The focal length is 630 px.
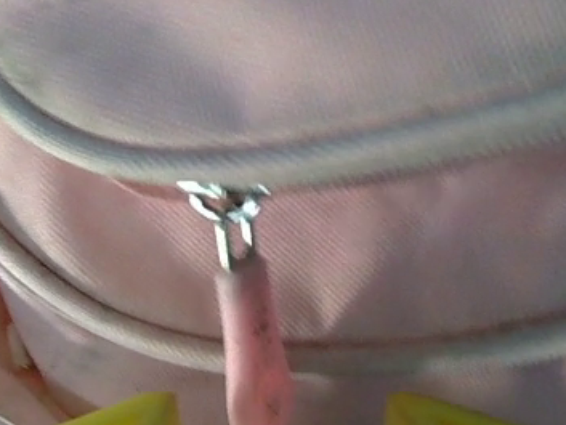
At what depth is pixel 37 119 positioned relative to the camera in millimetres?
89

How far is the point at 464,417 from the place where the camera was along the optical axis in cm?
8.2

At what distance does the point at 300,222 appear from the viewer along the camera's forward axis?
100 mm

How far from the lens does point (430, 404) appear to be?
85 millimetres

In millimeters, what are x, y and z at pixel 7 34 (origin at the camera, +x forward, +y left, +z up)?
(90, 40, 26)

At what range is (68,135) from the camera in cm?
8.8

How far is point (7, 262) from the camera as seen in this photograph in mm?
116

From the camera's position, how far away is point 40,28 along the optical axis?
0.295 ft

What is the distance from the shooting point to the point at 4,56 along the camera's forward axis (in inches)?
3.53

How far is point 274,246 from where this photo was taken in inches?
3.99
